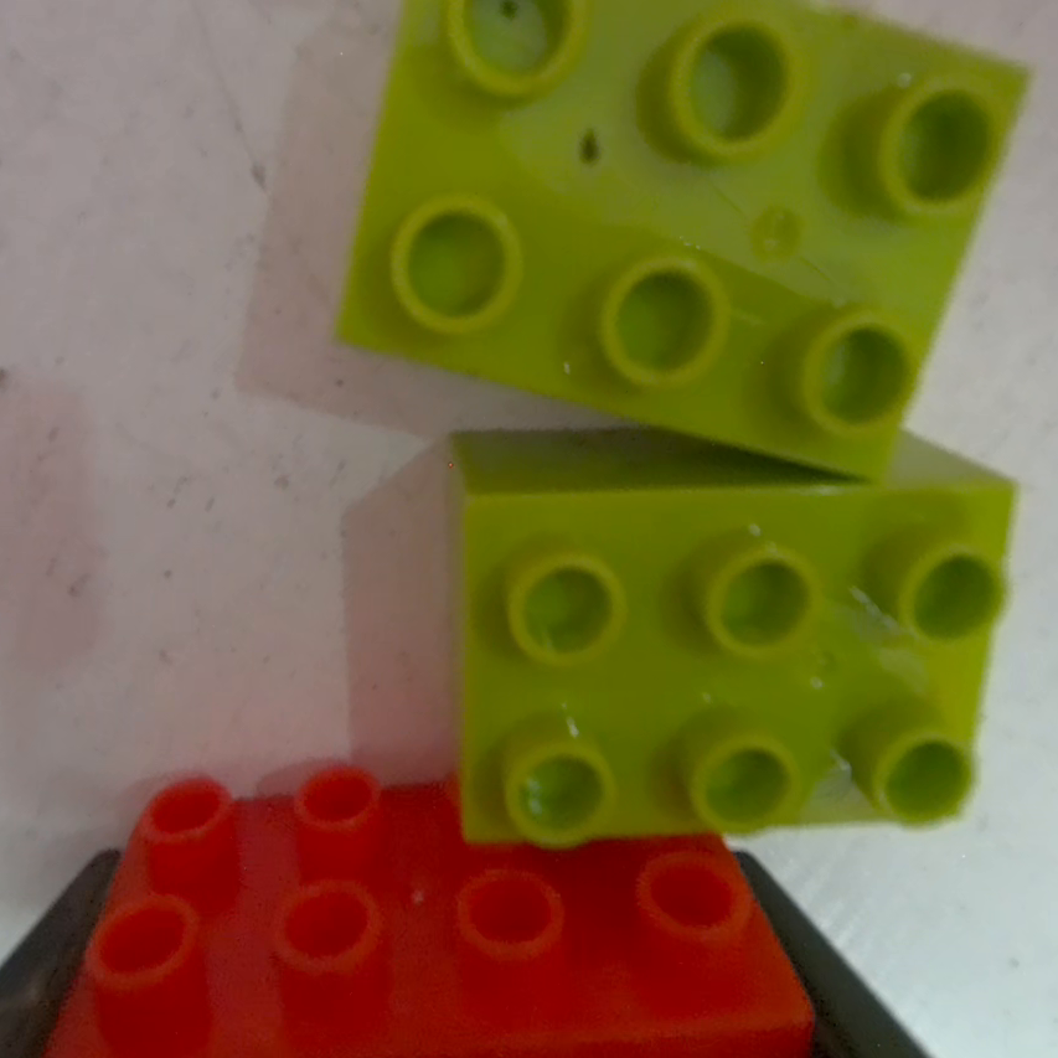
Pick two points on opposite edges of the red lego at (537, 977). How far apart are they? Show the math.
Actual span ≈ 5.8 cm
Endpoints: (81, 977), (795, 977)
Span in the image = 795 - 81 = 714 px
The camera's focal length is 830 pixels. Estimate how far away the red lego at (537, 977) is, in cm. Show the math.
Distance = focal length · actual span / span in the image = 830 · 5.8 / 714 = 6.7 cm
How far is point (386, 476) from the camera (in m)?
0.09
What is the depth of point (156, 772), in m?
0.10
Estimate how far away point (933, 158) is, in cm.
6.3
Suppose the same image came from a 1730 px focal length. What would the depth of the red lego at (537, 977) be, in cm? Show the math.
Distance = focal length · actual span / span in the image = 1730 · 5.8 / 714 = 14.1 cm
